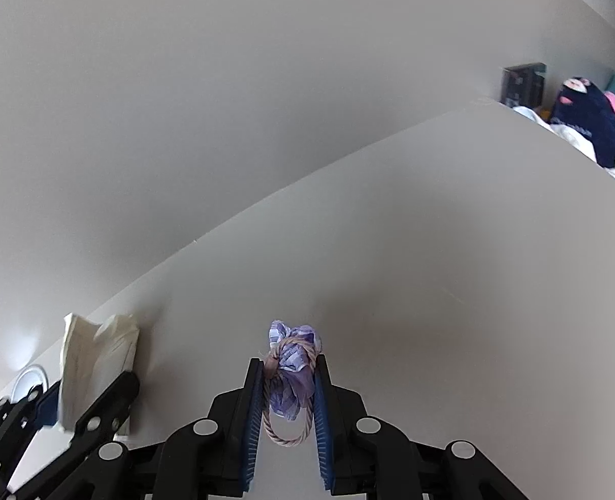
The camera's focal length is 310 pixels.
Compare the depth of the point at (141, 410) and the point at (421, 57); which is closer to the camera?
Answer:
The point at (141, 410)
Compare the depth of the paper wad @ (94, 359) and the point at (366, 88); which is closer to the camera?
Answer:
The paper wad @ (94, 359)
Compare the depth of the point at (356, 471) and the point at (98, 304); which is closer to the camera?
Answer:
The point at (356, 471)
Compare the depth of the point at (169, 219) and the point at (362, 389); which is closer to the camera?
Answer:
The point at (362, 389)
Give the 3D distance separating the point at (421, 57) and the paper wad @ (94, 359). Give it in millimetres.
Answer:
346 mm
